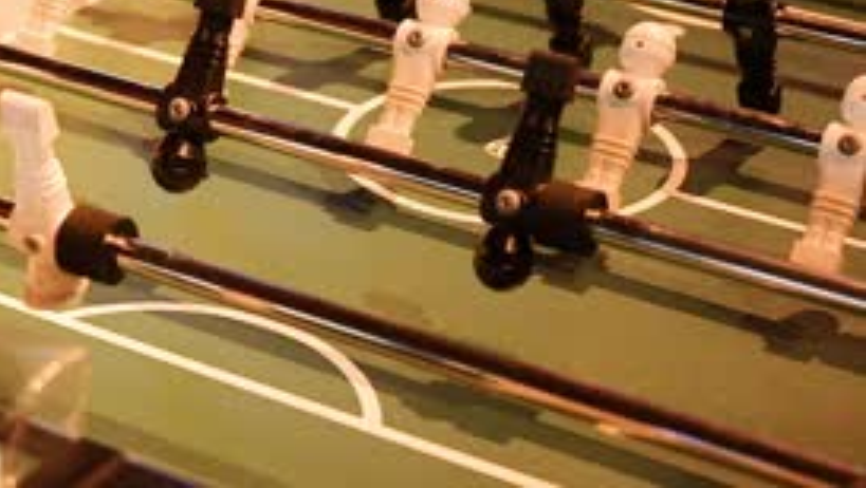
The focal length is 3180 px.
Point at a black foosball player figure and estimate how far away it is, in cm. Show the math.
Pixel: (534, 185)
Edges: (515, 286), (556, 55)
Span in the image = sqrt((556 - 515)^2 + (286 - 55)^2) = 235 px
True span: about 10.9 cm
Distance = focal length * true span / span in the image = 3180 * 10.9 / 235 = 147.5 cm
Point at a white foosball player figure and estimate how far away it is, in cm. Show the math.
Pixel: (39, 201)
Edges: (23, 93), (52, 305)
Span in the image = sqrt((52 - 23)^2 + (305 - 93)^2) = 214 px
True span: about 9.6 cm
Distance = focal length * true span / span in the image = 3180 * 9.6 / 214 = 142.7 cm
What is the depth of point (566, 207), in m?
1.453
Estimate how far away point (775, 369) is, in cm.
151.5
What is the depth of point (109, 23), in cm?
185.1
